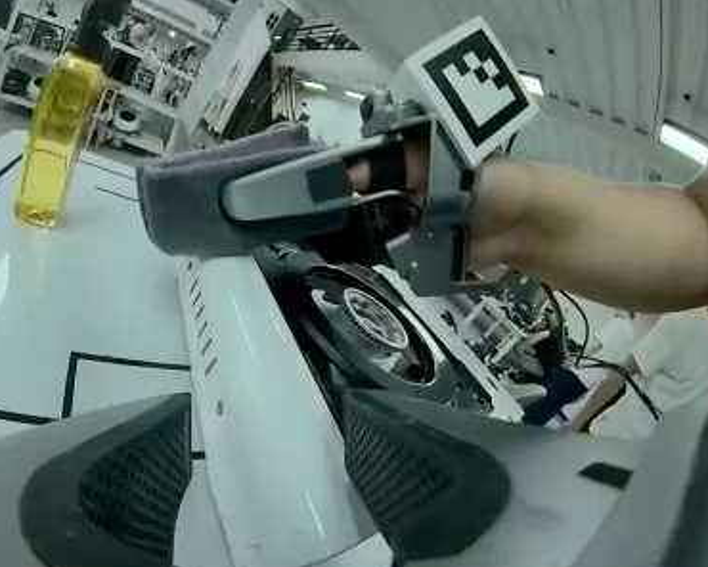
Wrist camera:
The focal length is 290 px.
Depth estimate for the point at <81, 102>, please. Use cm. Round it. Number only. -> 12
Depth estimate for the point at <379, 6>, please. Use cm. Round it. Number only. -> 278
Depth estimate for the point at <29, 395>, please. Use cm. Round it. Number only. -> 9
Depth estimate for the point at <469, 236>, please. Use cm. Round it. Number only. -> 19
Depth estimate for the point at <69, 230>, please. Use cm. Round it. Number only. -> 18
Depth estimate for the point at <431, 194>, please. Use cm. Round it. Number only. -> 16
